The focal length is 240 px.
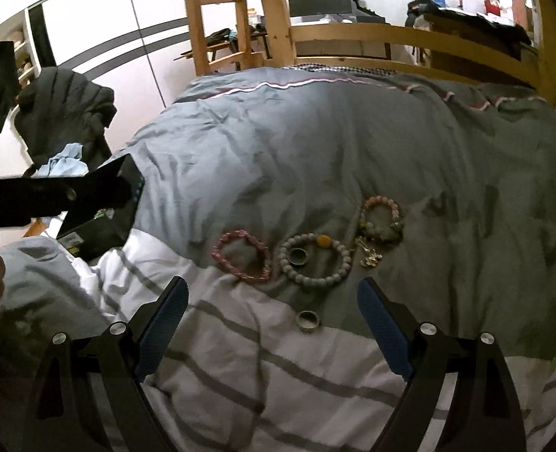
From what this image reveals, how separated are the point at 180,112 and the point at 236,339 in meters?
0.634

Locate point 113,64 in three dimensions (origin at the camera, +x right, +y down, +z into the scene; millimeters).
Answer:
(-1487, -1452, 1347)

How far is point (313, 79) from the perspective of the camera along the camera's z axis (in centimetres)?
51.7

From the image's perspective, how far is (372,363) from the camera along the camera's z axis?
15.7 centimetres

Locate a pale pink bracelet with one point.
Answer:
(381, 201)

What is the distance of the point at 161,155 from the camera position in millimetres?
413

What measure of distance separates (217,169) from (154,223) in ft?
0.401

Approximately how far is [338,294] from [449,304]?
107mm

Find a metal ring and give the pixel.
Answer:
(297, 257)

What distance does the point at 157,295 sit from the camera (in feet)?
0.709

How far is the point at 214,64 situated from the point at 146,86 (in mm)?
1725

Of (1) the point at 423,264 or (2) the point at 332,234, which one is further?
(2) the point at 332,234

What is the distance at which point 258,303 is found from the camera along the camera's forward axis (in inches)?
8.02

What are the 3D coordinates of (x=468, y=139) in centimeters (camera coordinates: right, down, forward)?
(32.5, -14.3, 28.3)

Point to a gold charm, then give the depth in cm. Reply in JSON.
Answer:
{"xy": [369, 257], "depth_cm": 22.1}

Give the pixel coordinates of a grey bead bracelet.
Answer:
(314, 279)

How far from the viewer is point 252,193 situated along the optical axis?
0.971 feet

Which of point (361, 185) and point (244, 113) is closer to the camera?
point (361, 185)

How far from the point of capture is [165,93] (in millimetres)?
2011

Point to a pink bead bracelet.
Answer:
(220, 245)

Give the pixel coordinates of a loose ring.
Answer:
(308,319)

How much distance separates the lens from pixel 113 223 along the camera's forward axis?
26.7 centimetres

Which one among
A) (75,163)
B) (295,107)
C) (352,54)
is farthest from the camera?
(352,54)
